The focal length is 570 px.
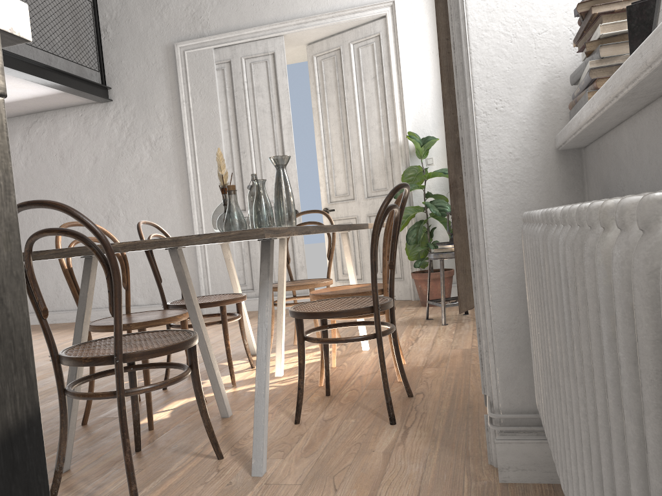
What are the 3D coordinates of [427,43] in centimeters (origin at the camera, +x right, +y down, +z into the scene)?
(93, -202, 551)

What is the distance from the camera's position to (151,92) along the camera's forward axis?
628 cm

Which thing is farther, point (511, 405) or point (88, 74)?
point (88, 74)

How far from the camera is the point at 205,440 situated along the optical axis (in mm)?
2204

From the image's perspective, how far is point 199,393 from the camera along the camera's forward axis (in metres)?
1.97

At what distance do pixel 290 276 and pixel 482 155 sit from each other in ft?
8.03

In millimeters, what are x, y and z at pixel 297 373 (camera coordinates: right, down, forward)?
(-185, 660, 3133)

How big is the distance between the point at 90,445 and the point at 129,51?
5188mm

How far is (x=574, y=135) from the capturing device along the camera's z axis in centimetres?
128

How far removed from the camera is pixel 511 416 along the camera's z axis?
1.60 m

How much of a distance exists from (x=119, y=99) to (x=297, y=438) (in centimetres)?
538

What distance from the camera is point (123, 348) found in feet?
6.03

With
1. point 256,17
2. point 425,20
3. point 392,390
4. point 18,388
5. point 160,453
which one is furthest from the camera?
point 256,17

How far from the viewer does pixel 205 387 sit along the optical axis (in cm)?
301

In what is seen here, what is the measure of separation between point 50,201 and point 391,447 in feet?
4.32

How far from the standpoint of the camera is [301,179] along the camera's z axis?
47793 millimetres

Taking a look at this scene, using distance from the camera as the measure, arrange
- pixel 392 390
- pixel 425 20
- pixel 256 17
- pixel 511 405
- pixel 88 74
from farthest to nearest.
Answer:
pixel 88 74 → pixel 256 17 → pixel 425 20 → pixel 392 390 → pixel 511 405

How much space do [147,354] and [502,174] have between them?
3.81 ft

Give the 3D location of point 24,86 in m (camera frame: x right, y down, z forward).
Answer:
(-3.00, -1.63, 5.61)

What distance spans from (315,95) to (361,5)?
41.1 inches

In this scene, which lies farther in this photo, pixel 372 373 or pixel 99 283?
pixel 99 283

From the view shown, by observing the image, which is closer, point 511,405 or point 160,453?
point 511,405

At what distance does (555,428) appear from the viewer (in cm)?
102
